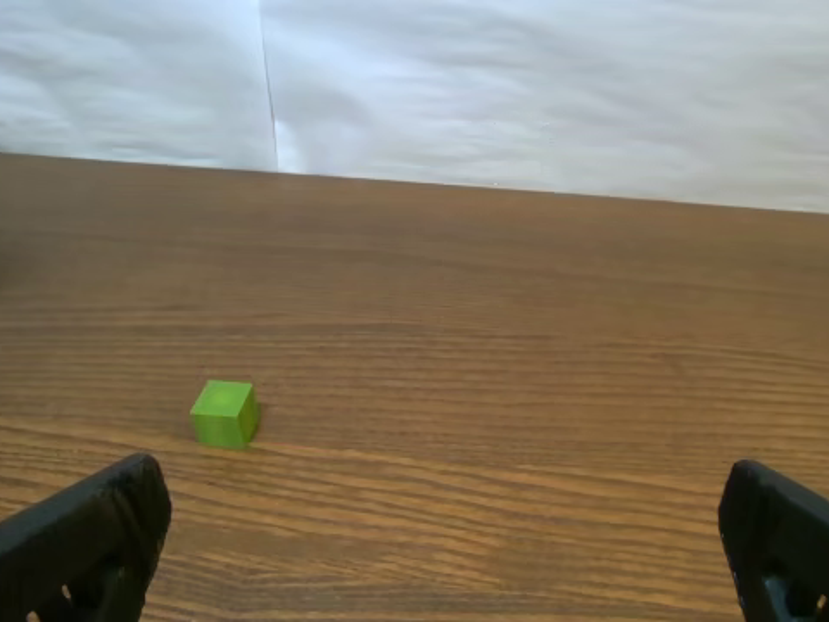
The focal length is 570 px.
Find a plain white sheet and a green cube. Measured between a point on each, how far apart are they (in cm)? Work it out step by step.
Plain white sheet: pixel (92, 78), depth ≈ 60.6 cm
Green cube: pixel (227, 412), depth ≈ 31.2 cm
Difference in the image plane ≈ 40.4 cm
Depth difference = 60.6 − 31.2 = 29.4 cm
Straight-line distance = √(difference in the image plane² + depth difference²) = √(40.4² + 29.4²) = 50.0 cm
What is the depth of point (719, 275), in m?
0.507
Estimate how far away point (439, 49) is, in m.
0.562
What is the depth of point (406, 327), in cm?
42.3
